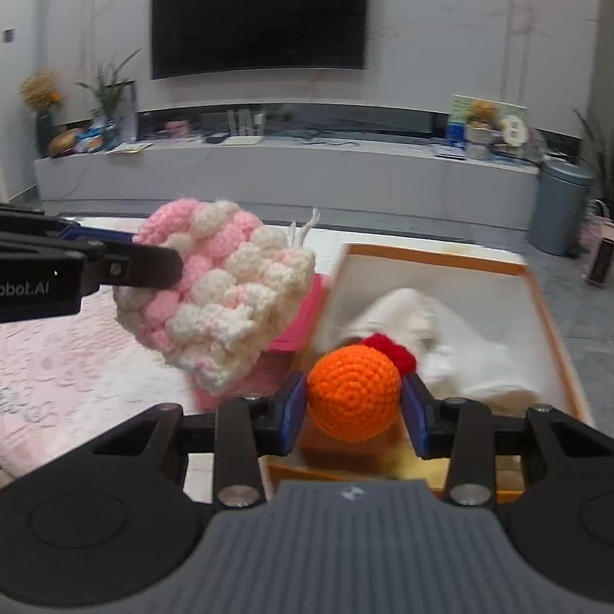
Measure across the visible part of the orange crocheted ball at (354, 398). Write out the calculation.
True span ~ 3.5 cm
Opposite edges: (354, 344), (354, 443)
Span in pixels = 443 - 344 = 99 px
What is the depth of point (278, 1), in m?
1.486
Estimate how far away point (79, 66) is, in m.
1.764
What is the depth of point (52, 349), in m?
0.416
